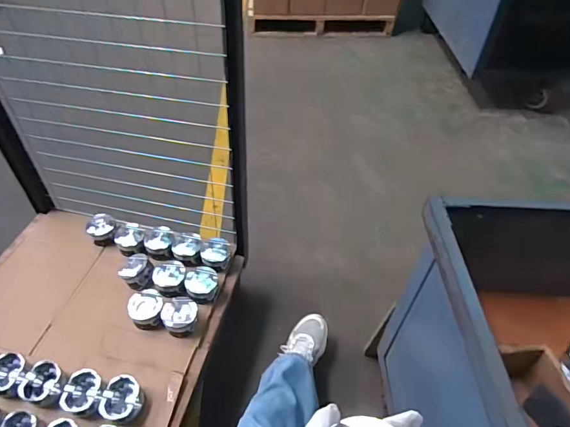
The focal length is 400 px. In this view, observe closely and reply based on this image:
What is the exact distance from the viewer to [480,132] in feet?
6.41

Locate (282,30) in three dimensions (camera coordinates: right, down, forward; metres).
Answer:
(-0.020, -1.189, 2.623)

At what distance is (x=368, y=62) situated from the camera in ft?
7.46

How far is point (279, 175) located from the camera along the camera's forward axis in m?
1.66

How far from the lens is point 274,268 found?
142.7 centimetres

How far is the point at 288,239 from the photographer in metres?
1.46

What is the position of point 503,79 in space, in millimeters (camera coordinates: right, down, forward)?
(1032, -635, 1970)

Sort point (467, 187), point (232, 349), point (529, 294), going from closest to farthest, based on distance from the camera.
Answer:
point (529, 294) → point (232, 349) → point (467, 187)

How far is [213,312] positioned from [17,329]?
1.640 feet

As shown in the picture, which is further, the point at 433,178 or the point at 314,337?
the point at 433,178

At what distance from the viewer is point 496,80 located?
6.525ft

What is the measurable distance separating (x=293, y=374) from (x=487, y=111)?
1.70 meters

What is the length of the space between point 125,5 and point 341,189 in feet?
3.48

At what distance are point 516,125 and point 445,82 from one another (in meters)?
0.53

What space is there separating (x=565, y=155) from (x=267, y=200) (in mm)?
1303

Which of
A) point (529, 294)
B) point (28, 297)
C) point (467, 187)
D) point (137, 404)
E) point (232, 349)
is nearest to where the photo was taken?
point (529, 294)

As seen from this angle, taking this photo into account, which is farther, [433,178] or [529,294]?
[433,178]

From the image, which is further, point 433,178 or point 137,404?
point 433,178

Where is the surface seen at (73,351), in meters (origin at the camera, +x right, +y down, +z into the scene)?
(-0.513, 0.336, 0.949)

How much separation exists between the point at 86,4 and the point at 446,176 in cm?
152.0

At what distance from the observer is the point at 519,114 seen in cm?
200.2

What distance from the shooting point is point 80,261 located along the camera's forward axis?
3.762 feet

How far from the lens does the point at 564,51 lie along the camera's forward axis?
1.84 metres
